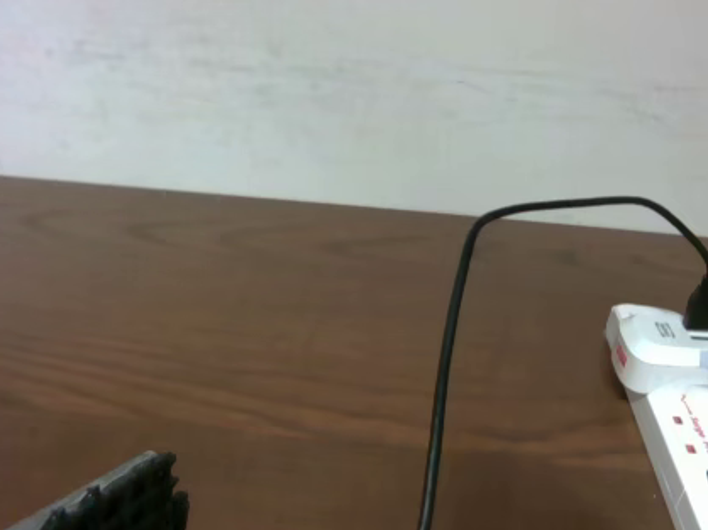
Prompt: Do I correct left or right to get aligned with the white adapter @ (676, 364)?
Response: right

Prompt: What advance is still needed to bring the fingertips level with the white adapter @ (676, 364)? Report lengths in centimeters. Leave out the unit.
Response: 20.3

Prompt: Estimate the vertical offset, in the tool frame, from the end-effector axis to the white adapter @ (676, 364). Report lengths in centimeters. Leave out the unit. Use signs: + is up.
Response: -9.9

